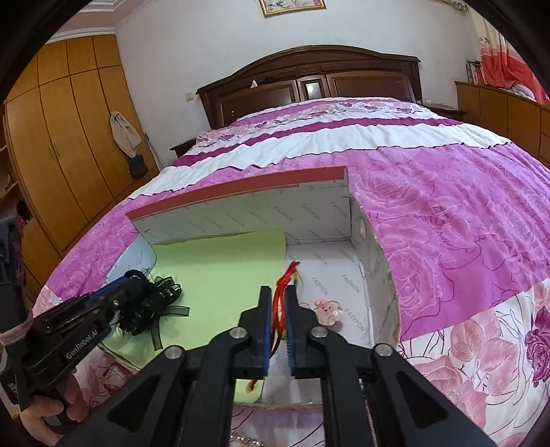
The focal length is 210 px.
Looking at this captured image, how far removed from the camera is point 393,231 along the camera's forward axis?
0.192 metres

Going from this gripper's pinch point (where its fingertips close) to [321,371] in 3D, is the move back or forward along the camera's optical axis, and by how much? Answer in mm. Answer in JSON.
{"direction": "back", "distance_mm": 68}

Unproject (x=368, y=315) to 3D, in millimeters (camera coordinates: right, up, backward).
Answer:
(68, -56, -137)

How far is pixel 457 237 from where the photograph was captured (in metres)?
0.156

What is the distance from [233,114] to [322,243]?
1.804 metres

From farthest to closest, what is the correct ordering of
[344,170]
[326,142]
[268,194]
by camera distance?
[326,142] → [268,194] → [344,170]

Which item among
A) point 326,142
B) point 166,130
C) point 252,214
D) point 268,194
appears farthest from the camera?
point 166,130

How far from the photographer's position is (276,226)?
0.692ft

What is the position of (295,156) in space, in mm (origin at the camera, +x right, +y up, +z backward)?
(46, 189, -458)

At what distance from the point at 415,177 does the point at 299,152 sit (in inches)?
11.85

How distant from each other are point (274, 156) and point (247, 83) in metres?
1.527

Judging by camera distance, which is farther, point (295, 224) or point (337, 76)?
point (337, 76)

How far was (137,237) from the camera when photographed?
0.245m

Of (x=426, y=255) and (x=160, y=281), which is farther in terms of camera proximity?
(x=160, y=281)

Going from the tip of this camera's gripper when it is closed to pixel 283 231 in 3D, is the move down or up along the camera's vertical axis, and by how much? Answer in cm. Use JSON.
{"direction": "up", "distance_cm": 4.4}

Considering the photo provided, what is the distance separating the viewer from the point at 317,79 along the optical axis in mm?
1340

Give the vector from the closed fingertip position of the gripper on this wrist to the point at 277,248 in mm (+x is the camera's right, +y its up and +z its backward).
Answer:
(0, 27, -89)

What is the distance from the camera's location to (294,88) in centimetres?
140.2

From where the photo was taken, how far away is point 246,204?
0.636 ft

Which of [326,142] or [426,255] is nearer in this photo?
[426,255]

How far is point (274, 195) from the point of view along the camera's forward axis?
0.597 ft

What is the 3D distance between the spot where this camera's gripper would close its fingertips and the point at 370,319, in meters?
0.070

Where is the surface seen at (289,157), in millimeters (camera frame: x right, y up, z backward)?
(32, 185, -458)

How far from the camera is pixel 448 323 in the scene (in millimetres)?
107

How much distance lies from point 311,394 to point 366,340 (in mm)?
51

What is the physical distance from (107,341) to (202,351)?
0.184 m

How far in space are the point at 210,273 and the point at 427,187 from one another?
30.2cm
